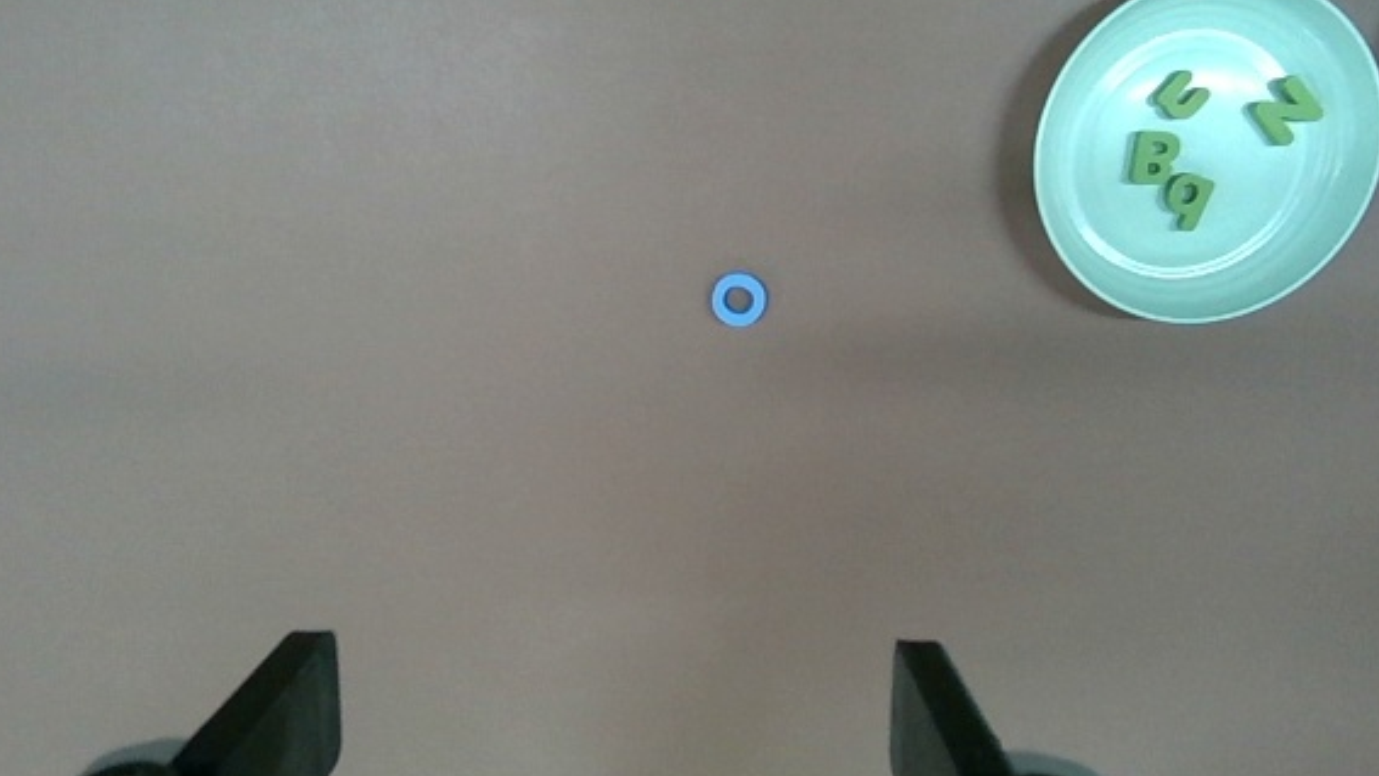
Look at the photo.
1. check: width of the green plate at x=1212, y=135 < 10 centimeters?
no
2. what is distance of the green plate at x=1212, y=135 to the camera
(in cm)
55.0 centimeters
